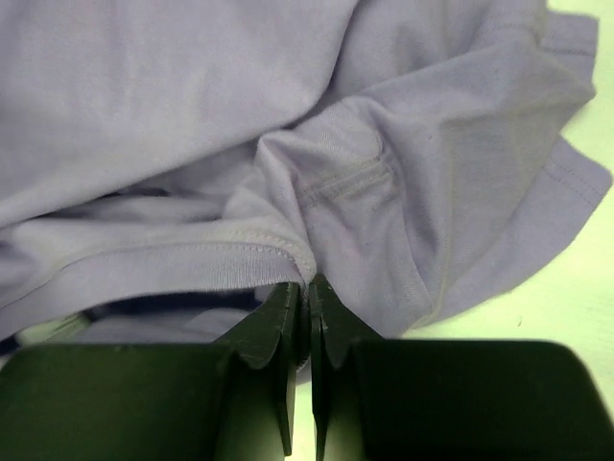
(1) What's the depth of the spot at (x=404, y=291) in this frame (cm)? A rough figure will do. Tell me briefly.
Solution: The depth at the spot at (x=404, y=291) is 18 cm.
(2) How far into the scene is the spot at (x=103, y=20), counting from the camera (cm)? A rough figure will do. Use a full sentence.
Solution: In camera coordinates, the spot at (x=103, y=20) has a depth of 18 cm.
(3) What distance is the spot at (x=484, y=253) from the camera at (cm)? A rough figure will do. Tell me briefly.
Solution: The spot at (x=484, y=253) sits 19 cm from the camera.
(4) How far back from the lens is the spot at (x=329, y=160) (cm)? A rough figure will do. Use a full sentence.
Solution: The z-distance from the camera to the spot at (x=329, y=160) is 17 cm.
